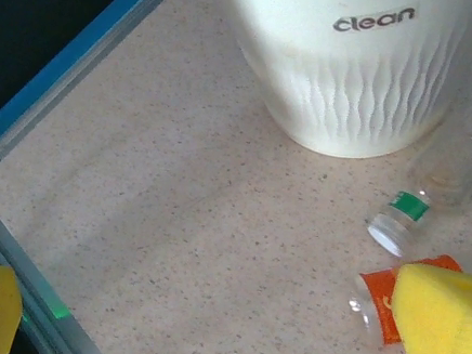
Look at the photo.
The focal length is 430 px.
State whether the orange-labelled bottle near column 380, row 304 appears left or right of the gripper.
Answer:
right
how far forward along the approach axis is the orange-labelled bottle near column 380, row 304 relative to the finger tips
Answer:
approx. 169 mm
